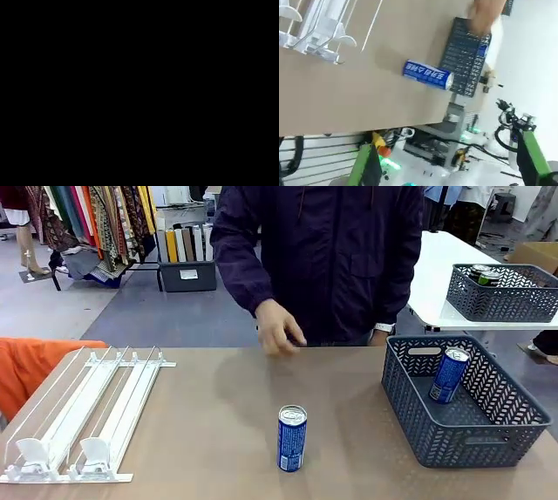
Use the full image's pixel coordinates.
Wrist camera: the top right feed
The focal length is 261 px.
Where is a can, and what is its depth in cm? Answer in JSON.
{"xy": [427, 75], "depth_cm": 70.9}
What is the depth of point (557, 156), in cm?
384.8
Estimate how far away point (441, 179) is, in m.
0.94
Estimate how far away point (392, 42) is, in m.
0.61
